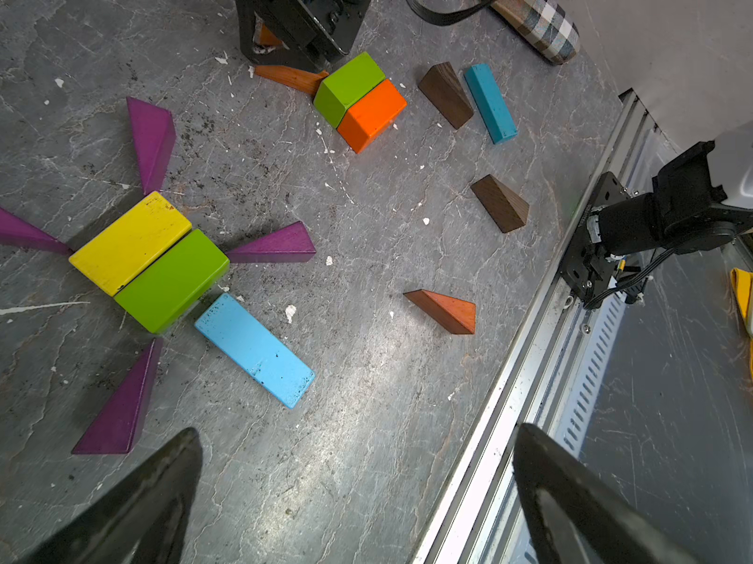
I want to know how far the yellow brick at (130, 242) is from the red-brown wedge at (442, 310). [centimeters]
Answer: 23 centimeters
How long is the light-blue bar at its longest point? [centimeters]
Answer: 9 centimeters
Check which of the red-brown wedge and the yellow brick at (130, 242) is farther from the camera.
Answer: The red-brown wedge
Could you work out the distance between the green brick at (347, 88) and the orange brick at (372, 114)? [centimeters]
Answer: 3 centimeters
